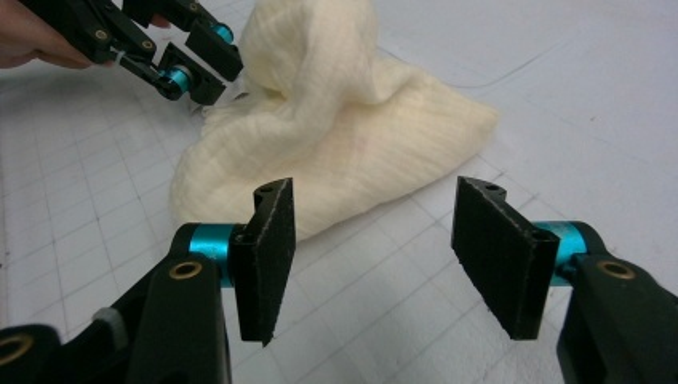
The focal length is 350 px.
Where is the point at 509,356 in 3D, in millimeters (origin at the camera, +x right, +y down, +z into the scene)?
(64, 62, 129)

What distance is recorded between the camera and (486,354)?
13.0 cm

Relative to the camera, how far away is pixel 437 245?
0.161 metres

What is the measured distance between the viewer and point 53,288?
0.552 ft

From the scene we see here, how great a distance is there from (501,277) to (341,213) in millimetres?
93

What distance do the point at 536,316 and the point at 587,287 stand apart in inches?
0.57

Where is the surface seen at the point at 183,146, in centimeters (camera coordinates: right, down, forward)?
(-10.0, -2.9, 22.3)

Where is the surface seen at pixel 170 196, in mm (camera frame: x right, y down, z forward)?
(-85, 2, 175)

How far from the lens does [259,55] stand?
0.585 feet

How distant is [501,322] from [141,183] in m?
0.203

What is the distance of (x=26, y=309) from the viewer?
0.163 m

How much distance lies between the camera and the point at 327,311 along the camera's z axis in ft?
0.482

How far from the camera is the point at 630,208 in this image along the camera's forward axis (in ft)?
0.532

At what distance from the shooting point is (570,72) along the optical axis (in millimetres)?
228

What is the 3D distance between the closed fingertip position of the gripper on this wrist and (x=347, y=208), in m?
0.053

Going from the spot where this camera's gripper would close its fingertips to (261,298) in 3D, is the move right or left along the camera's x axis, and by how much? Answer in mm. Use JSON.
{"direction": "left", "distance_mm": 25}

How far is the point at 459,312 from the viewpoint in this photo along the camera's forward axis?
5.54 inches

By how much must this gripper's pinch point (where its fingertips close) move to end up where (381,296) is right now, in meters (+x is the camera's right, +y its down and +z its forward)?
(0.009, 0.038, 0.036)

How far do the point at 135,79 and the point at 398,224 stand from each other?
247 millimetres

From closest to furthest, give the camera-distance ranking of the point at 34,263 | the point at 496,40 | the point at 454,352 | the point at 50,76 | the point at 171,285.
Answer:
the point at 171,285 < the point at 454,352 < the point at 34,263 < the point at 496,40 < the point at 50,76

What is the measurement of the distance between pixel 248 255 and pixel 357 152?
107 mm

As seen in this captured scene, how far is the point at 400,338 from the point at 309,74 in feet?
0.385

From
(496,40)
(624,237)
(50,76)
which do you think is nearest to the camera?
(624,237)

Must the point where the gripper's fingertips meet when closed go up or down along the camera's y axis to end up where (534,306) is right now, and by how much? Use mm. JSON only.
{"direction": "down", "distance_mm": 17}

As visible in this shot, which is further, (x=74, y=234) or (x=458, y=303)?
(x=74, y=234)

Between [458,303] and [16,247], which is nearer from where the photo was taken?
[458,303]
